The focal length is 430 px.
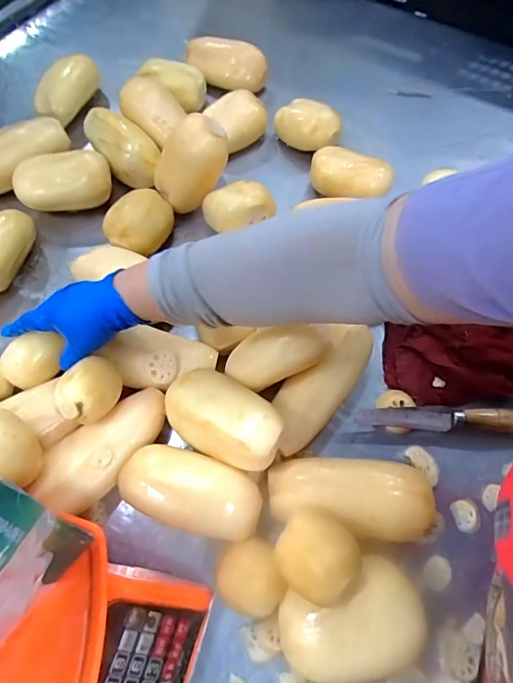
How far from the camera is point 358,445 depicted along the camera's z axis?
48.7cm

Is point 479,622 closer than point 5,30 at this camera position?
Yes

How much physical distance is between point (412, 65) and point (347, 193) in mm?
362

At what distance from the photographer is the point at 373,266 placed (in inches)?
11.58

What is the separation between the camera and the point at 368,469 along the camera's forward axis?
42.4 cm

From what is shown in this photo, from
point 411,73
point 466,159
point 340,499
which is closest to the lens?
point 340,499

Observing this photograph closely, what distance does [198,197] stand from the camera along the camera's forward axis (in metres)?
0.582

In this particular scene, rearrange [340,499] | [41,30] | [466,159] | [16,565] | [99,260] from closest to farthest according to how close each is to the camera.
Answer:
[16,565]
[340,499]
[99,260]
[466,159]
[41,30]

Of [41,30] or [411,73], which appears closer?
[411,73]

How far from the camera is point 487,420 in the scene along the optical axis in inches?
18.55

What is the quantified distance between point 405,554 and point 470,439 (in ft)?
0.499

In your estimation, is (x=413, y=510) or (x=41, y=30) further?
(x=41, y=30)

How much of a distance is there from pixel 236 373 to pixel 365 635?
26.1cm

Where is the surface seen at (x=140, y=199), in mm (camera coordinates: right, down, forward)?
(-152, -185, 560)

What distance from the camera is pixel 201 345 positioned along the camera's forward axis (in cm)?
49.9

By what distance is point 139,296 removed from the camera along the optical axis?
1.302ft

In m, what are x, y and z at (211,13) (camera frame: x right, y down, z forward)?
(-0.090, -0.646, 0.845)

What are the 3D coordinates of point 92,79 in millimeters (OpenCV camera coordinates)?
(-267, -427, 699)

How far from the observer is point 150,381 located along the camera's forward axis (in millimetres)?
470

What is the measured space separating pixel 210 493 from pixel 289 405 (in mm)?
116

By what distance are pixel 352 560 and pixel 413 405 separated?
194 mm

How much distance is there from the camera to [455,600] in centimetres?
42.3

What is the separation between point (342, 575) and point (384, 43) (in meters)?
0.883
